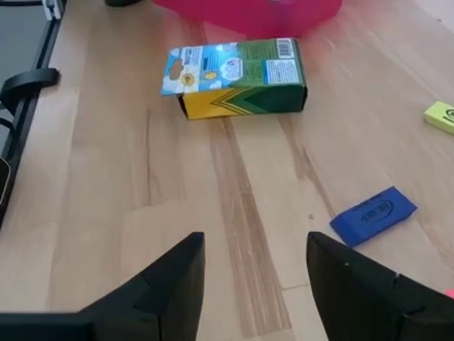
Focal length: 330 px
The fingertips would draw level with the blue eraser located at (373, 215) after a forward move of 0.089m.
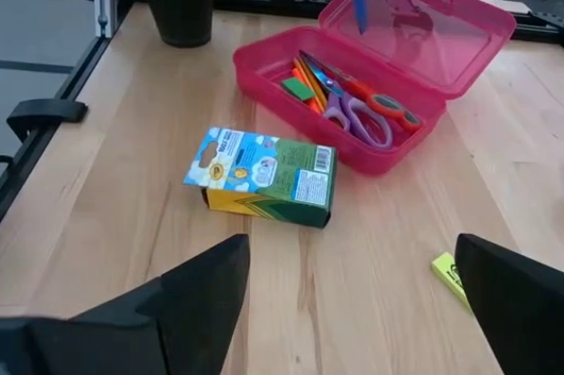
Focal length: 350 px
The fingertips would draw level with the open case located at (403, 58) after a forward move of 0.352m.
